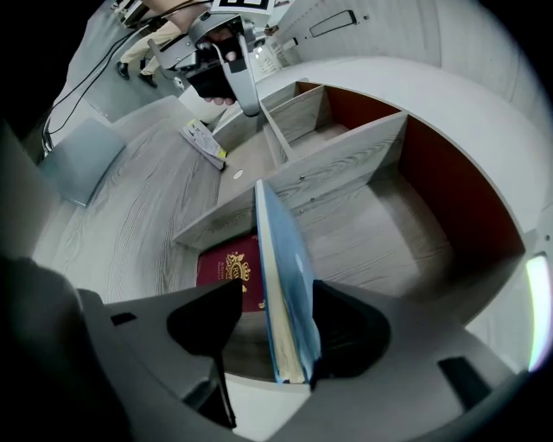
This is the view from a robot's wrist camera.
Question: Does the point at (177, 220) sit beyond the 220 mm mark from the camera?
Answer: yes

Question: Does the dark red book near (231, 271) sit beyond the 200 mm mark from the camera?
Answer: yes

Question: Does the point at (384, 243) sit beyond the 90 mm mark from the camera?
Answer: yes

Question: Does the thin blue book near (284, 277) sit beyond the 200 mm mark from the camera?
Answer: no

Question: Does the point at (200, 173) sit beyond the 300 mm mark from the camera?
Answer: yes

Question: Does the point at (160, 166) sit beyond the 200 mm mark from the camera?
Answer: yes

